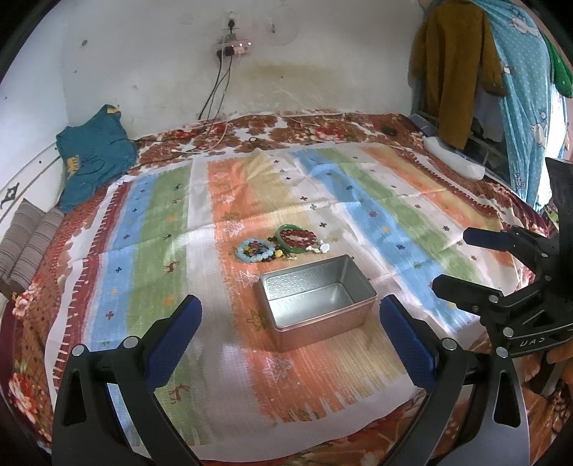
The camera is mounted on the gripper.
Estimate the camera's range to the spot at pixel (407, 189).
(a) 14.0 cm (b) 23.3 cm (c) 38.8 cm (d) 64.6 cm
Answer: d
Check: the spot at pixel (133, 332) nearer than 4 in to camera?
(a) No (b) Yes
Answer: a
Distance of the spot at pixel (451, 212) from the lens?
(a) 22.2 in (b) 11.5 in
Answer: a
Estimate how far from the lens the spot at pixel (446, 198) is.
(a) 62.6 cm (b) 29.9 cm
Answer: a
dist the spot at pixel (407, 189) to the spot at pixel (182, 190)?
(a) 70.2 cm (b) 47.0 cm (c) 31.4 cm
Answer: a
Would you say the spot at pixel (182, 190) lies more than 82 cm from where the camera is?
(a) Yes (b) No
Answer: b
